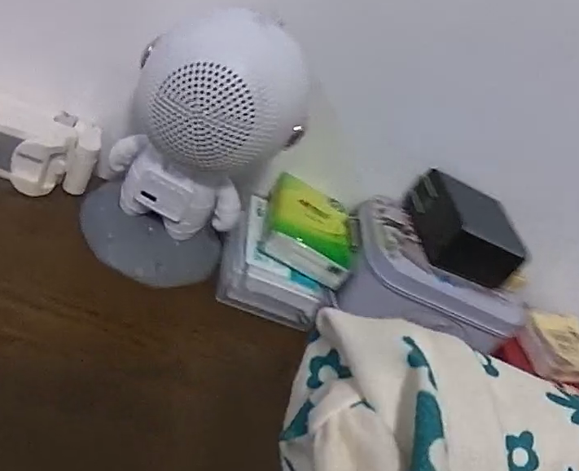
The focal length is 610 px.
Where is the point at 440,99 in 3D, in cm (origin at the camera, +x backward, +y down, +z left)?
(-33.4, -7.9, -8.2)

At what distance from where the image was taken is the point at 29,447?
0.21 m

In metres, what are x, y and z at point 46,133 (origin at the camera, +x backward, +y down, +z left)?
(-0.306, -0.060, 0.131)

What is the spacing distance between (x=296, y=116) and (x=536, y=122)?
0.502 feet

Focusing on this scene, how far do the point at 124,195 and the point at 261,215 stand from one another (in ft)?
0.25

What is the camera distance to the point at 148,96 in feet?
0.88

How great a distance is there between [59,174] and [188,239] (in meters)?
0.08

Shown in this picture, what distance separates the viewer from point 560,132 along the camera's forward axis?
341 millimetres

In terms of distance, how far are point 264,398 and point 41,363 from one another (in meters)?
0.11

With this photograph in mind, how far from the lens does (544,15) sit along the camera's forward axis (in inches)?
11.84

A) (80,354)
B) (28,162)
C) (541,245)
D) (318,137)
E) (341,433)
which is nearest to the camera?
(341,433)

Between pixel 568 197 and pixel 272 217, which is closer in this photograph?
pixel 272 217

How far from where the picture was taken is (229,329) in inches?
12.07

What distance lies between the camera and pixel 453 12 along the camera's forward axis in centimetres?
30.4

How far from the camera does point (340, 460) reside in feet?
0.39

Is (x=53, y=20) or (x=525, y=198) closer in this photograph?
(x=53, y=20)

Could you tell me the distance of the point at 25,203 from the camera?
11.99 inches

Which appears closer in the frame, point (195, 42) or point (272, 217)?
point (195, 42)

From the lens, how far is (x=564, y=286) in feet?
1.34

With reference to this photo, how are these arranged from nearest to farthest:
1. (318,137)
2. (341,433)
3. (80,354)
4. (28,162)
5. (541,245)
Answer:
(341,433), (80,354), (28,162), (318,137), (541,245)

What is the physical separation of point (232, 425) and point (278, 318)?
3.13 inches

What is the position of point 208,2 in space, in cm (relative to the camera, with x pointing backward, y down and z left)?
(-30.5, -12.4, 4.8)

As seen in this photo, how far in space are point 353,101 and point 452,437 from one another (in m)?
0.24
